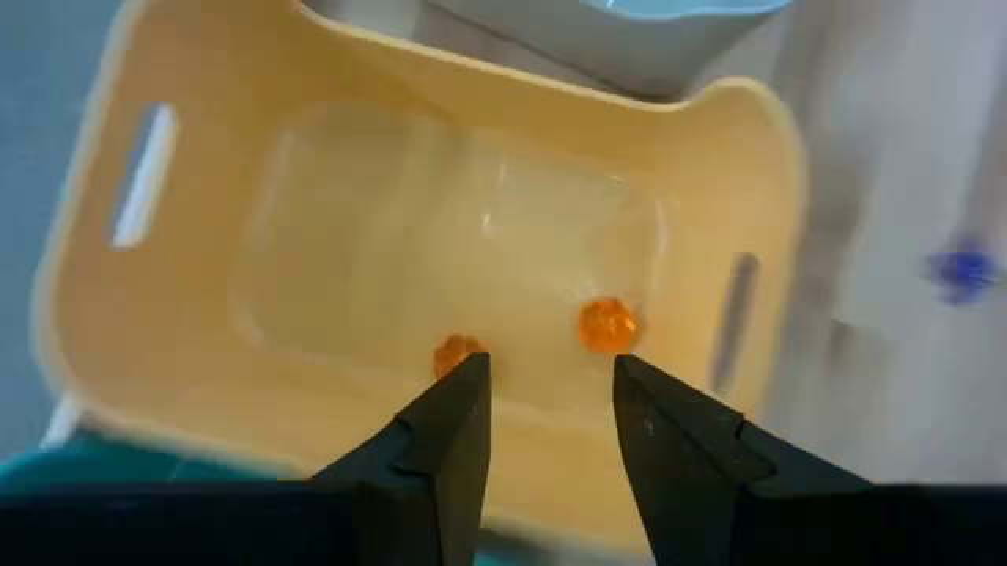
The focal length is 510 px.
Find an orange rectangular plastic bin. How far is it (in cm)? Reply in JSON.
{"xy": [188, 236], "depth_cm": 18.2}
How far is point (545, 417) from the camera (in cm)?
21.5
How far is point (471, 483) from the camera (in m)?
0.076
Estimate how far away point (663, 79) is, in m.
0.199
